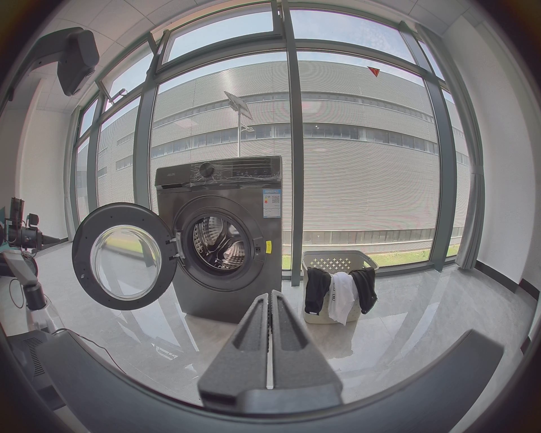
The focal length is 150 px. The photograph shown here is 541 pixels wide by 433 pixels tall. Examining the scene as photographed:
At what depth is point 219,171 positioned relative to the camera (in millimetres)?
548

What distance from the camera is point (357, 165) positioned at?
3.167 feet

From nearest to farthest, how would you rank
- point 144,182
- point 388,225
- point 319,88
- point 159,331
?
point 159,331
point 319,88
point 388,225
point 144,182

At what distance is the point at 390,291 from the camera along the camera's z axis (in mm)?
831

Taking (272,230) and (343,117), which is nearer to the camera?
(272,230)

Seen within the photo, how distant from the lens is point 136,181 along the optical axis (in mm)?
1096

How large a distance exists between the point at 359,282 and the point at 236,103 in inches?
57.65

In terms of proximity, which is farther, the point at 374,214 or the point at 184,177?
the point at 374,214

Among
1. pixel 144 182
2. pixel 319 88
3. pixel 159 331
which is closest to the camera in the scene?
pixel 159 331

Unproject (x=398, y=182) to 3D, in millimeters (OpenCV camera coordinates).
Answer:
(1045, -276, 942)

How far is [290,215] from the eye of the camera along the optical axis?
3.353ft

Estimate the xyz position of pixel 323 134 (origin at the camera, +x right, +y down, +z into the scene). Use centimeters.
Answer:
(39.4, -59.7, 95.3)

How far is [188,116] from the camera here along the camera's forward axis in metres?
1.076

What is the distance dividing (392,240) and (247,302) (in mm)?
1240

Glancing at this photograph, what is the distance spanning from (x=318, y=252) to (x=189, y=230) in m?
0.715

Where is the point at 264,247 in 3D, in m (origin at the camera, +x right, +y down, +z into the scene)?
(-0.022, 0.127, 0.593)

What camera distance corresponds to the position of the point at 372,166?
951 mm

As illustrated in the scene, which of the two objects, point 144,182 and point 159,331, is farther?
point 144,182

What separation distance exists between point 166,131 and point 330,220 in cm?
171.2

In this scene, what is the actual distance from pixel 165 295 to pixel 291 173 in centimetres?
129.0

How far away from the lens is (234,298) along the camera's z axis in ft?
2.132

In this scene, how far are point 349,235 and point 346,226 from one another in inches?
3.17

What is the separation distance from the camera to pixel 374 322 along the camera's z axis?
2.007 feet
